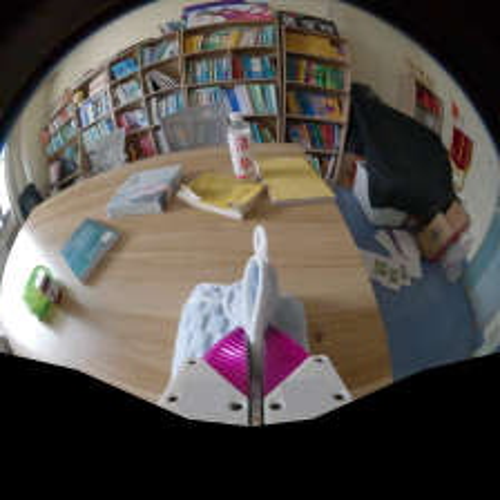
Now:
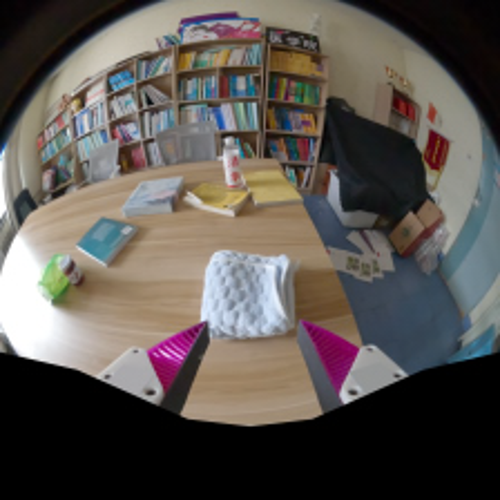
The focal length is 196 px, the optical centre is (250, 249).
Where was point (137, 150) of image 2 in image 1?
[146, 138]
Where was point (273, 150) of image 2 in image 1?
[295, 137]
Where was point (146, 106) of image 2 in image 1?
[152, 91]
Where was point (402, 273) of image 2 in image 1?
[429, 280]
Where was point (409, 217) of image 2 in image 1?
[438, 219]
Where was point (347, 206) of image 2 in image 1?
[376, 202]
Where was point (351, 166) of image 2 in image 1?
[381, 157]
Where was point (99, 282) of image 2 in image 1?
[74, 303]
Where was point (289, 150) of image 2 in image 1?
[311, 137]
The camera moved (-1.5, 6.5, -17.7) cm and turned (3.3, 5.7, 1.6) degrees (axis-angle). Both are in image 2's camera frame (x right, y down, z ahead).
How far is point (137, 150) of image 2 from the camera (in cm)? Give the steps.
Match in image 1: (146, 138)
Lens distortion: too large to triangulate
Depth by eye ≈ 165.8 cm
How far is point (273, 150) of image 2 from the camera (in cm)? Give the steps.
Match in image 1: (295, 137)
Lens distortion: too large to triangulate
Depth by eye ≈ 183.5 cm
